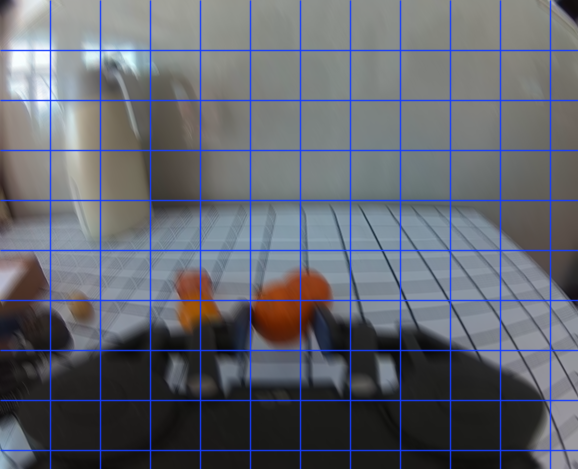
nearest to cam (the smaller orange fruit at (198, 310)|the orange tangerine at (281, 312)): the orange tangerine
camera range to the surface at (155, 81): 368 millimeters
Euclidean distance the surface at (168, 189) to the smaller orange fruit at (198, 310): 340 millimeters
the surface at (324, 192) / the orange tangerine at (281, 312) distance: 349 millimeters
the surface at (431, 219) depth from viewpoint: 392 millimeters
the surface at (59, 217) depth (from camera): 505 millimeters
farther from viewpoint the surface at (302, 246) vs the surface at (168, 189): the surface at (168, 189)
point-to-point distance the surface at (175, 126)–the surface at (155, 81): 96 millimeters
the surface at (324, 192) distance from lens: 454 millimeters
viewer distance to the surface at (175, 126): 408 millimeters
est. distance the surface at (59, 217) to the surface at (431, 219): 811 millimeters
